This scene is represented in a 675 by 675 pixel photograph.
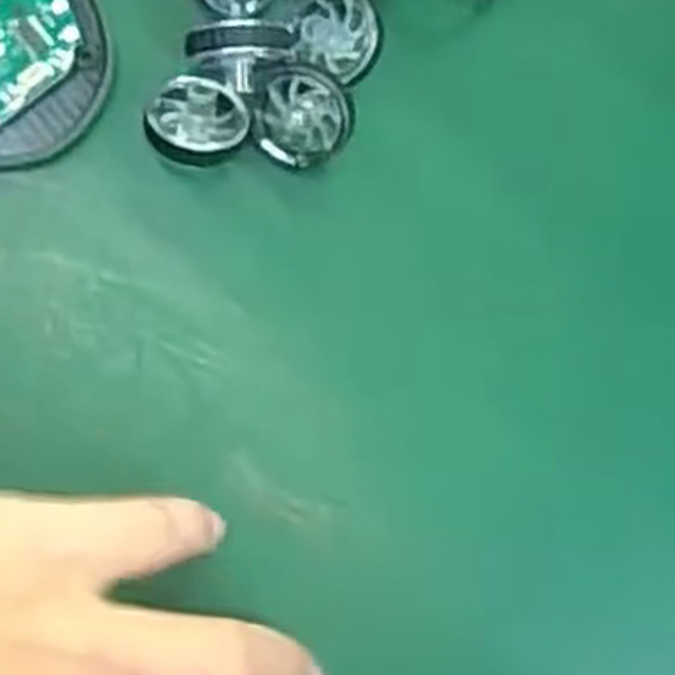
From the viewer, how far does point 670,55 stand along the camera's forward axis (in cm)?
32.3

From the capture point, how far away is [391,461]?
36.8cm

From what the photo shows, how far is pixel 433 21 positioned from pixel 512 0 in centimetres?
2.2

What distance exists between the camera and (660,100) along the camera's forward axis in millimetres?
323

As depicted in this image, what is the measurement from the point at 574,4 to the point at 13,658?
21.6cm

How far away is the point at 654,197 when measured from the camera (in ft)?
1.077

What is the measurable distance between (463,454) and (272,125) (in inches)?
4.76

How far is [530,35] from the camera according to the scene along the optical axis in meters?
0.320

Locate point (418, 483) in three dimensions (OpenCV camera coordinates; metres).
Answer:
(0.023, 0.042, 0.368)

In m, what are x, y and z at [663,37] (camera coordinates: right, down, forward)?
(0.087, -0.081, 0.323)

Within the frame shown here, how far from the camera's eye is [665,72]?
32.3 centimetres

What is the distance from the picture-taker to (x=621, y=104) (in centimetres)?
32.2

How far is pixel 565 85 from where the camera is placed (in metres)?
0.321

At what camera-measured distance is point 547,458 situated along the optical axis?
359 millimetres

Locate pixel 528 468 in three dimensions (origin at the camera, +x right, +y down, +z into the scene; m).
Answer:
(0.054, 0.036, 0.361)
